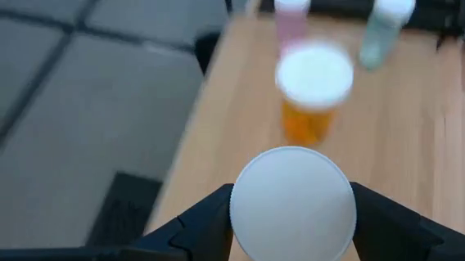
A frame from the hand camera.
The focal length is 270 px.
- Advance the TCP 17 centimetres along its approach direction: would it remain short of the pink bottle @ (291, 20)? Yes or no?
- no
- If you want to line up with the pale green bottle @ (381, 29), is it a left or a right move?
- Right, that's it.
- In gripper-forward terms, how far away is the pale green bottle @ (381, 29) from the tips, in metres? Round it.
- Roughly 0.12 metres.
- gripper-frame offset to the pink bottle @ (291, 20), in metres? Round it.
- In the gripper's own frame, the offset from the fingertips to the pink bottle @ (291, 20) is 0.01 metres to the right, 0.08 metres up and 0.12 metres forward.
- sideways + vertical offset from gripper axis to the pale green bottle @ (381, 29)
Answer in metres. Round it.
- Go 0.08 metres to the right and 0.07 metres up.
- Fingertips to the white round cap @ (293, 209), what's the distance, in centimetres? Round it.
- Approximately 2 centimetres.
